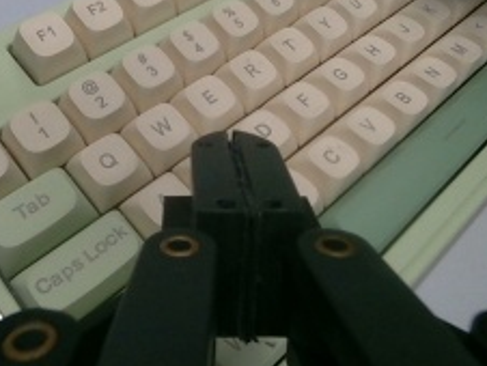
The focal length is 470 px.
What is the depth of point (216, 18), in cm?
15.8
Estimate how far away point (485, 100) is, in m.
0.16
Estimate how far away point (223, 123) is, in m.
0.14
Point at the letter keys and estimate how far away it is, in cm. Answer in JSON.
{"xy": [285, 48], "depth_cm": 15.9}
